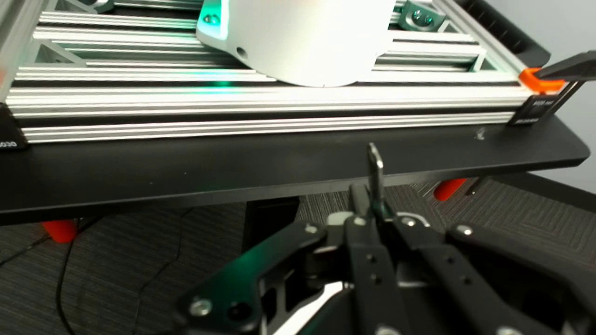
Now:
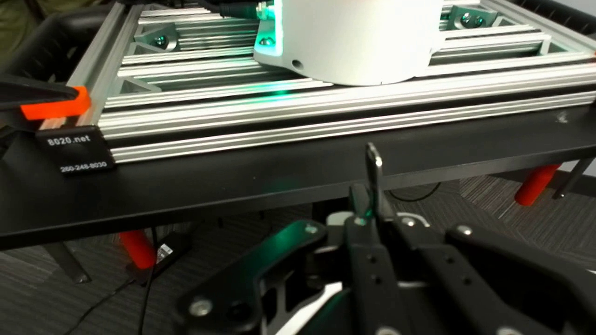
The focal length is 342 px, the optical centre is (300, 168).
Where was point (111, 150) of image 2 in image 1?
[22, 130]
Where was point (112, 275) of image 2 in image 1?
[28, 228]
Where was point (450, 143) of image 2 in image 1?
[381, 150]
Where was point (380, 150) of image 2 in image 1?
[316, 151]
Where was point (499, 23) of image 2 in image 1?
[445, 28]
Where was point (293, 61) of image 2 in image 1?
[237, 48]
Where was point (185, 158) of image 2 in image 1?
[111, 143]
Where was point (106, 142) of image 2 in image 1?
[17, 121]
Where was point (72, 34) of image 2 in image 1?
out of view
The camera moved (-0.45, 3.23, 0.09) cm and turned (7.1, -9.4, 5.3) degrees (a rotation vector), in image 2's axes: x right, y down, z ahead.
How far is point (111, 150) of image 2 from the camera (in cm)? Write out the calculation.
In image 1: (22, 130)
Lens distortion: small
Without the rotation = (22, 130) rotated by (-7.1, 9.4, -5.3) degrees = (105, 195)
Parallax in y = 195 - 150 = 45 px
Pixels from centre = 195 - 168 = 27 px
Depth = (focal length × move down - pixels from centre × move ahead) / parallax = (342 × 3.23 - 27 × 0.09) / 45 = (1104.66 - 2.43) / 45 = 1102.23 / 45 = 24.5 cm
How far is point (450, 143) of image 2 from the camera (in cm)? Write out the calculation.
In image 1: (381, 150)
Lens distortion: small
Without the rotation = (381, 150) rotated by (-7.1, 9.4, -5.3) degrees = (443, 182)
Parallax in y = 182 - 143 = 39 px
Pixels from centre = 182 - 168 = 14 px
Depth = (focal length × move down - pixels from centre × move ahead) / parallax = (342 × 3.23 - 14 × 0.09) / 39 = (1104.66 - 1.26) / 39 = 1103.4 / 39 = 28.3 cm
